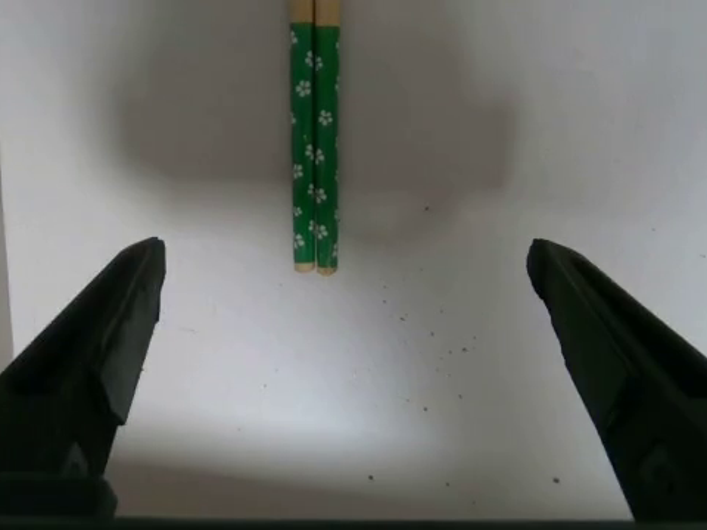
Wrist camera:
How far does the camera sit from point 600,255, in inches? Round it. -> 7 inches.
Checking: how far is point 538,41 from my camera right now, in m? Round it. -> 0.15 meters.
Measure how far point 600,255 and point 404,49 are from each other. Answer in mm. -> 100 millimeters.
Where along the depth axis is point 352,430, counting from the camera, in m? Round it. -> 0.20 meters.
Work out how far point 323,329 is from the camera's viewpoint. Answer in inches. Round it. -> 7 inches.
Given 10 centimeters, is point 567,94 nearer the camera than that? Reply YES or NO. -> NO.
